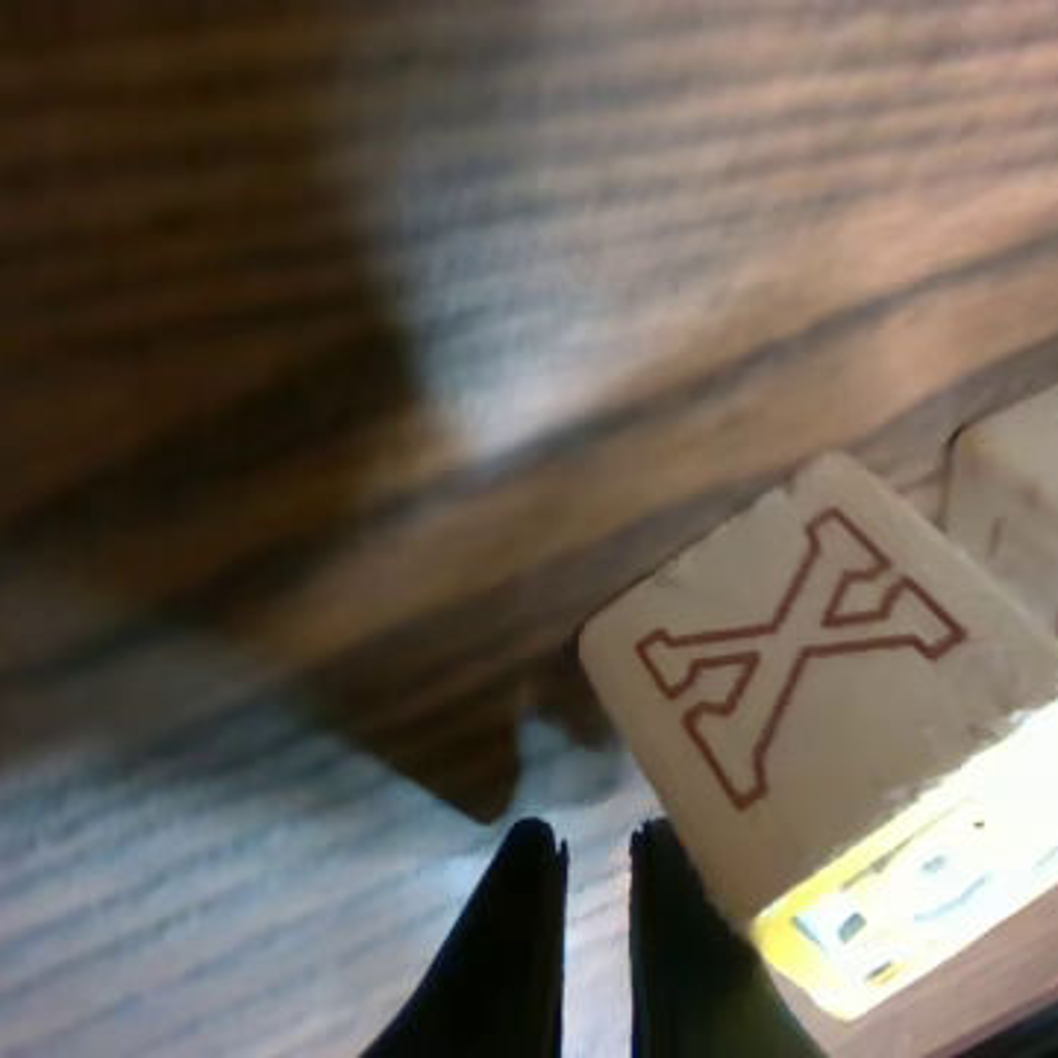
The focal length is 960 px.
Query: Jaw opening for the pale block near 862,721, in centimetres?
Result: 3.0cm.
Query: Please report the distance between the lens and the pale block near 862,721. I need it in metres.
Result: 0.070m.
